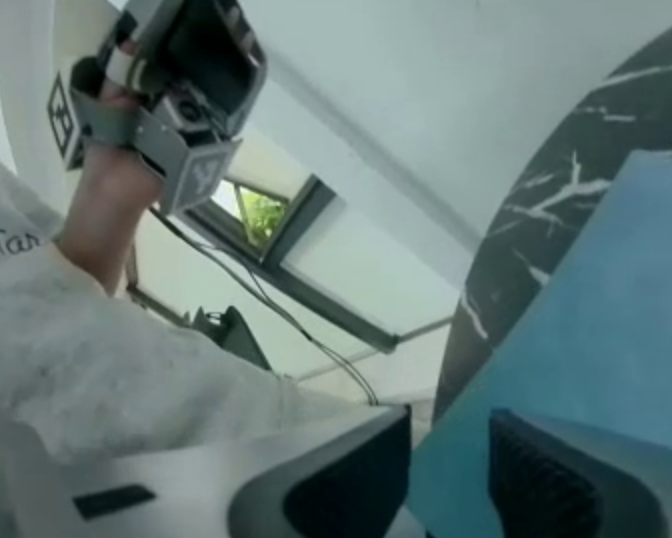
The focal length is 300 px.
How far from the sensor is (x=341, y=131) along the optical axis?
1.748 feet

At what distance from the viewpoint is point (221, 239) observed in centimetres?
146.6

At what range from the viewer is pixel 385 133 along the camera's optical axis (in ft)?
1.752

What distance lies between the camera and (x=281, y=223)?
1.218m

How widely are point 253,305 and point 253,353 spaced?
2.436 feet

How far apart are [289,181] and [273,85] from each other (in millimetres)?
854

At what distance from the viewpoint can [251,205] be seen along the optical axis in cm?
146.5

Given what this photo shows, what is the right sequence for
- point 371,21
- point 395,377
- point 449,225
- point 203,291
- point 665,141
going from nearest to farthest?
point 665,141 → point 371,21 → point 449,225 → point 395,377 → point 203,291

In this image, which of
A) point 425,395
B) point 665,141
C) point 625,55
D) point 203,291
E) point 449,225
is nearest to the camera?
point 665,141

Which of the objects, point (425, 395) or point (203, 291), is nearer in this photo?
point (425, 395)

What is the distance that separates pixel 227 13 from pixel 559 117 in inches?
18.37

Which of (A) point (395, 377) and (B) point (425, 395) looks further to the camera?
(A) point (395, 377)

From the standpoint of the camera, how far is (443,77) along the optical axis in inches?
16.14

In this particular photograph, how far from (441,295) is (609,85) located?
1.077 meters

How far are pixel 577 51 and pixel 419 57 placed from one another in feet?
0.803

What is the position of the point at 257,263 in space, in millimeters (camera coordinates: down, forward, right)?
(-27, 1476, -369)

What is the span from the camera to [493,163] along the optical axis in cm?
47.5

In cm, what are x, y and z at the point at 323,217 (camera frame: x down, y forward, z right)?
(-19.2, 114.9, -5.2)

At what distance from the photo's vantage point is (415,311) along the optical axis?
141.5cm

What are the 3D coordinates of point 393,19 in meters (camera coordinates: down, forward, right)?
(-0.381, 0.379, 0.058)

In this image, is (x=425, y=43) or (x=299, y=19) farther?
(x=299, y=19)

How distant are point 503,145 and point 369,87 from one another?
0.257 m

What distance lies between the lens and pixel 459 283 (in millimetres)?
681
